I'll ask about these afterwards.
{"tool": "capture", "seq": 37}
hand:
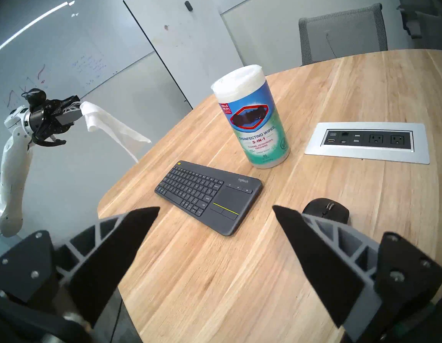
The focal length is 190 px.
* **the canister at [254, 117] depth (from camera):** 35.8cm
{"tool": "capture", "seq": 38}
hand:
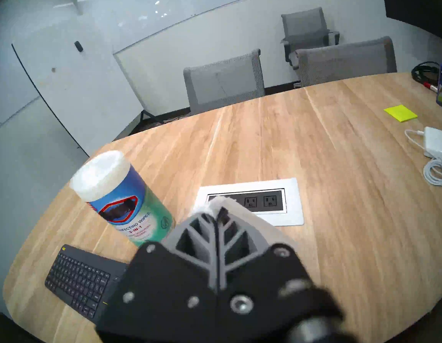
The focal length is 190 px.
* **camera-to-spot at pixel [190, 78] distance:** 100.3cm
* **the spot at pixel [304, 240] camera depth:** 32.7cm
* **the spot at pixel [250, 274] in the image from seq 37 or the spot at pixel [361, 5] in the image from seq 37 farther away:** The spot at pixel [361, 5] in the image from seq 37
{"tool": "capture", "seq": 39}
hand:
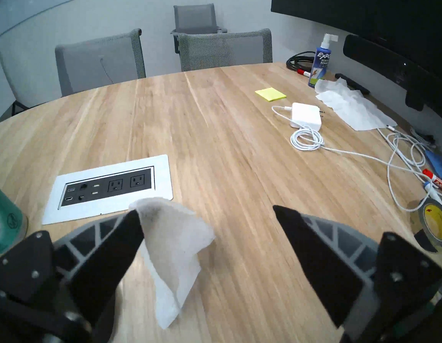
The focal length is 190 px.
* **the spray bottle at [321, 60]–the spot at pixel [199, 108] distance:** 45.6cm
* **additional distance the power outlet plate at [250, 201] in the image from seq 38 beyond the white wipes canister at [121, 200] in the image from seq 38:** 11.4cm
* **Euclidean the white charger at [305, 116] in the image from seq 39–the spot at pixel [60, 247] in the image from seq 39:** 51.7cm
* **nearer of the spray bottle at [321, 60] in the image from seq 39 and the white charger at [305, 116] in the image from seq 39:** The white charger
